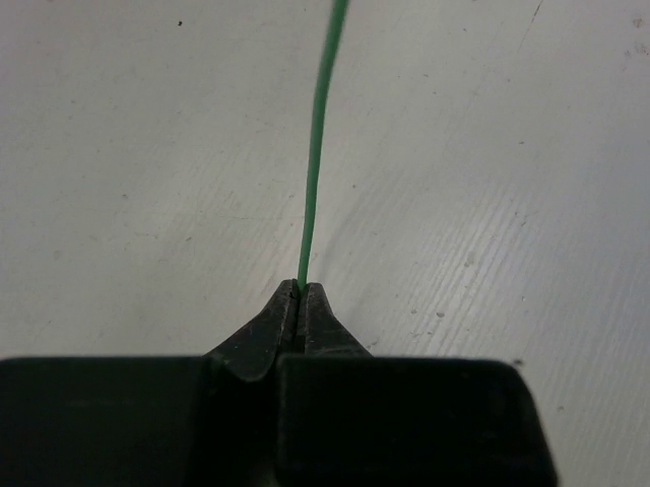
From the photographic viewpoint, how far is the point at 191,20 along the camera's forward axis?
21.3 cm

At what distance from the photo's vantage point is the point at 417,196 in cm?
19.4

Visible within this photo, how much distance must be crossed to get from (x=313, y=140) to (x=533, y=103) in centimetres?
11.5

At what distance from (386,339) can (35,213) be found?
0.180 meters

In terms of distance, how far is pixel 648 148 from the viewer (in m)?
0.198

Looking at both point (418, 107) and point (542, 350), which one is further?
point (418, 107)

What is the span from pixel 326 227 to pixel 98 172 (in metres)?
0.117

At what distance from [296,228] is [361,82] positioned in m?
0.084

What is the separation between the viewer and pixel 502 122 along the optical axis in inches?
7.91

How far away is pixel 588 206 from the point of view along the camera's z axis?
7.56 inches

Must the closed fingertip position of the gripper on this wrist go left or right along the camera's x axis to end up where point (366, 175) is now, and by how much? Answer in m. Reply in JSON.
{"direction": "right", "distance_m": 0.029}

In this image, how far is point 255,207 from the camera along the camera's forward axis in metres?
0.193

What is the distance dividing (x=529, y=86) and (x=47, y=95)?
9.87 inches

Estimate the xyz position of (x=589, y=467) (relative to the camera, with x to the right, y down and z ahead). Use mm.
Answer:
(117, 95, 170)

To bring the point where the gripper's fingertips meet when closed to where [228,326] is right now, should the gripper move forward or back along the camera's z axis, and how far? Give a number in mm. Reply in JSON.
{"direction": "forward", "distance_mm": 33}

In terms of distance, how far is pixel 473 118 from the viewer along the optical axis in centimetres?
20.1

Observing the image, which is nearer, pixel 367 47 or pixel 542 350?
pixel 542 350

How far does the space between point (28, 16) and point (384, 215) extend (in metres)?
0.220

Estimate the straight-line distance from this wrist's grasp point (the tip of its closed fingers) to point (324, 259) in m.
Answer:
0.041

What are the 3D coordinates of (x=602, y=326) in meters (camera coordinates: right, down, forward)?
(0.131, 0.036, 0.181)

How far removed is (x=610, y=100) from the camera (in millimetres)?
203

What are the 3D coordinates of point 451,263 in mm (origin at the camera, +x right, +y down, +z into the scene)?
(63, 7, 187)

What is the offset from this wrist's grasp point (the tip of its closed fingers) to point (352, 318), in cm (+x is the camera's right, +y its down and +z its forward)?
(2.2, 1.6, 3.3)

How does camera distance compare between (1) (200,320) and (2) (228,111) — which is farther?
(2) (228,111)

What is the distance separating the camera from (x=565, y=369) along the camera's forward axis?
0.583 ft
